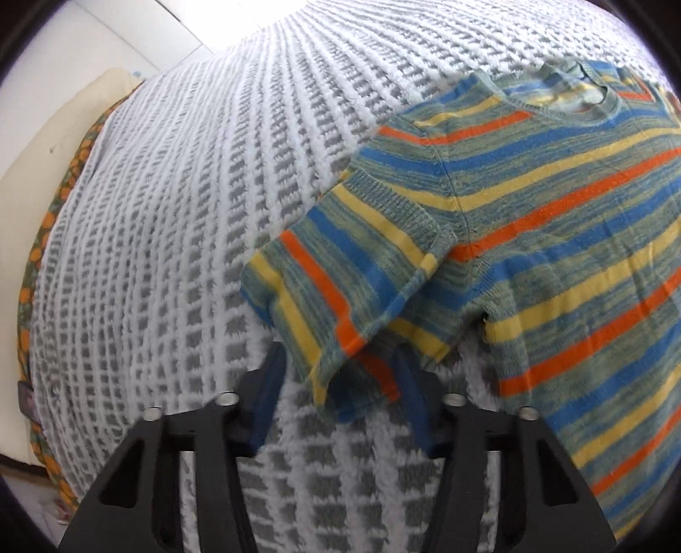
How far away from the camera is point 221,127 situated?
333 millimetres

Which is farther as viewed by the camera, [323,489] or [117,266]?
[117,266]

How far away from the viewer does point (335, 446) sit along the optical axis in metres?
0.140

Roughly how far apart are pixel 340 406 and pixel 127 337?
32.5 cm

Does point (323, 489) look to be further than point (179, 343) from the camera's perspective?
No

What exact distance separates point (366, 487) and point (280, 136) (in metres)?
0.342

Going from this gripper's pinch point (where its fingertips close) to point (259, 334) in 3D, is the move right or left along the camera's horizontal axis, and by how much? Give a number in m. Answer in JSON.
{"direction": "left", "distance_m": 0.062}

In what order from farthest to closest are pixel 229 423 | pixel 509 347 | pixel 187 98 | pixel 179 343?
pixel 187 98 → pixel 179 343 → pixel 509 347 → pixel 229 423

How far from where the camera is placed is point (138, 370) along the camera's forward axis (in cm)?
24.8

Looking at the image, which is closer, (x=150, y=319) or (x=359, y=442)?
(x=359, y=442)

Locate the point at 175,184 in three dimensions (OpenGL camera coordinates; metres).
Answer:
(-0.258, 0.153, -0.329)

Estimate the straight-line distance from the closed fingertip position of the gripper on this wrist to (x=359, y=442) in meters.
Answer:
0.062

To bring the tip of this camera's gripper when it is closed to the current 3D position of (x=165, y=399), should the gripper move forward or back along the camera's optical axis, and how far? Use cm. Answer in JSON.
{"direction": "forward", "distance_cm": 8.2}

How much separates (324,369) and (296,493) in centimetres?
10.0

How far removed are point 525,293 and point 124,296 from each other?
0.446 m

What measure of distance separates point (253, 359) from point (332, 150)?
193 millimetres

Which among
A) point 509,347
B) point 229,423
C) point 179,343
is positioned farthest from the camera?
point 179,343

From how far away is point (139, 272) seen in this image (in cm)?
29.1

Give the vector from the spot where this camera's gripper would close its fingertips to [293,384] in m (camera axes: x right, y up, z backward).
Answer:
(-0.032, -0.035, -0.036)

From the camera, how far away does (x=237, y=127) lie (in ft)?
1.033

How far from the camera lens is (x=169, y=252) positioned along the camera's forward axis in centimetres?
29.0

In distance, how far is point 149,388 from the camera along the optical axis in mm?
230

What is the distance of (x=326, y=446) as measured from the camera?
141mm

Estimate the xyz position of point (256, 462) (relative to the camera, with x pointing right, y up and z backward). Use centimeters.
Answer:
(-6.3, -13.6, -15.5)

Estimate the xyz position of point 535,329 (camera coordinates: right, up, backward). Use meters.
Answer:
(0.107, -0.026, -0.112)

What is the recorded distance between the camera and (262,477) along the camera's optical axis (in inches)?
5.81

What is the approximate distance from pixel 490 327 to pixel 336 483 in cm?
13.2
